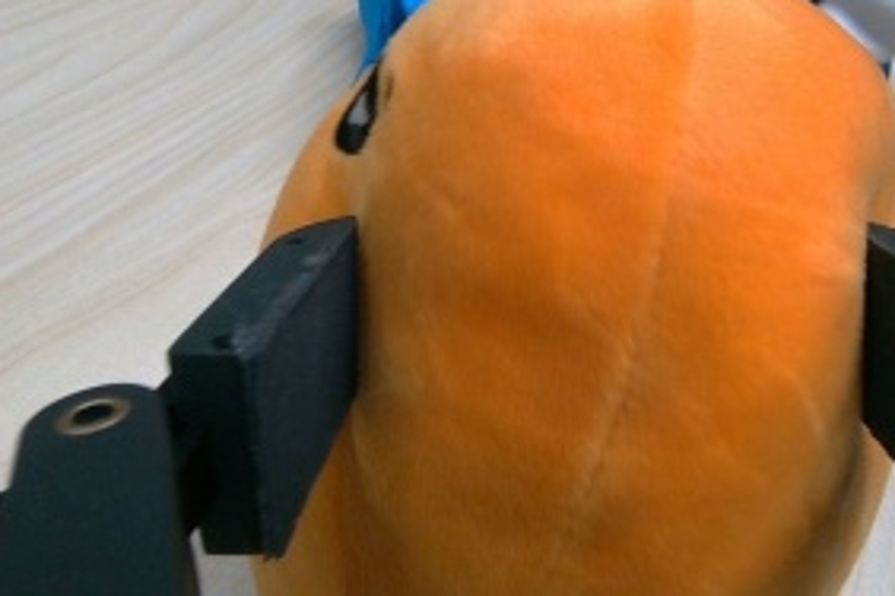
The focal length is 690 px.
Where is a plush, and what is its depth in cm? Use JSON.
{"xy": [604, 156], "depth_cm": 6.8}
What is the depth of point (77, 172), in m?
0.225
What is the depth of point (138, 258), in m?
0.203
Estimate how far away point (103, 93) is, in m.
0.257
